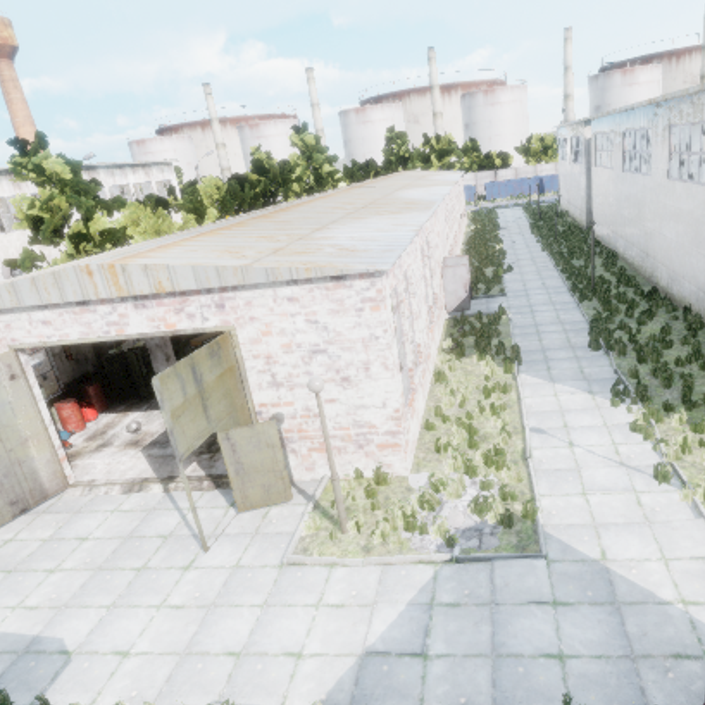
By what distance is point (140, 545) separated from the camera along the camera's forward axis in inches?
491

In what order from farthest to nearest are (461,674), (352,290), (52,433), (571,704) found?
1. (52,433)
2. (352,290)
3. (461,674)
4. (571,704)

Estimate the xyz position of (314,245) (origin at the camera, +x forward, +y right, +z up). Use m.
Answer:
(14.11, -0.87, 2.69)

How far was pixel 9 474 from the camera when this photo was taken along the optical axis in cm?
1423

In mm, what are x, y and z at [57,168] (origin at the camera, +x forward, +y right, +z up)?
(26537, -12968, 8270)

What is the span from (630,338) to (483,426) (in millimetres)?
7626

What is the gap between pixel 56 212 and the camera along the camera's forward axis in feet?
91.5

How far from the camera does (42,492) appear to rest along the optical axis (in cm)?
1487

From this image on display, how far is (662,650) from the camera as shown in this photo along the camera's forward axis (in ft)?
24.4

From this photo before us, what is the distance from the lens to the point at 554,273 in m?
29.9

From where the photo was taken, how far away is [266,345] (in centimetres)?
1269

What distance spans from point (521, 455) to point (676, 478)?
3.41 meters

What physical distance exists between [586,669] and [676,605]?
1944 mm

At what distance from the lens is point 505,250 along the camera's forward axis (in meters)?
36.8

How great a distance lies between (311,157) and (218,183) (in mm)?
21242

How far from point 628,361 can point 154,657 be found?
15168 mm

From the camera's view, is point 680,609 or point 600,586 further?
point 600,586

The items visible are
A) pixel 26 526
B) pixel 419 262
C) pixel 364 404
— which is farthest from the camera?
pixel 419 262

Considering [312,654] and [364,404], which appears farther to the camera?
[364,404]

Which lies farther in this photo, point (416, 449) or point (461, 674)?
point (416, 449)

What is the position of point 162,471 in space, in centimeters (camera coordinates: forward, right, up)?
(1533, -492, -316)

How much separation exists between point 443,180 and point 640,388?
2950 cm

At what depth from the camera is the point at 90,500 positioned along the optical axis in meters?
14.7
